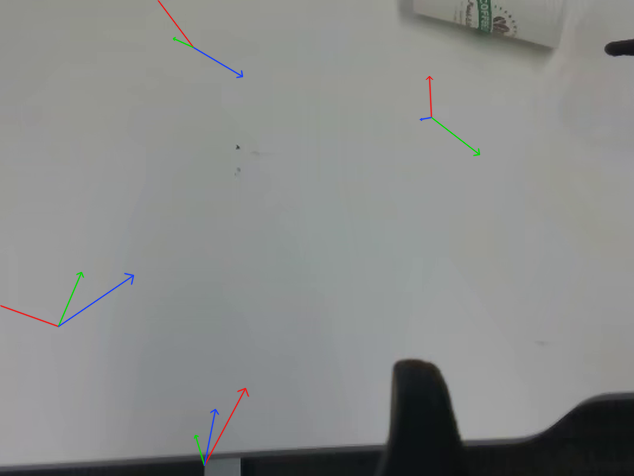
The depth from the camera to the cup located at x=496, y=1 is 58.7 centimetres.
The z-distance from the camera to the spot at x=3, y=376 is 49.2 centimetres.
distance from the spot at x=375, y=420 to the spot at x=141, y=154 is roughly 27.4 centimetres
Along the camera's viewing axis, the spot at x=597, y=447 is 125.1 centimetres out.
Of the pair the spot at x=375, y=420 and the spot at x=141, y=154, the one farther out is the spot at x=141, y=154.
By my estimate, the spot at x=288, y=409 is 48.3 centimetres from the camera.
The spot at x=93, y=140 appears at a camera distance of 58.2 centimetres.
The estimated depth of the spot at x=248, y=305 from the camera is 51.8 centimetres.
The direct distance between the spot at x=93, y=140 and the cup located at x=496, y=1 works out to 34.0 centimetres.
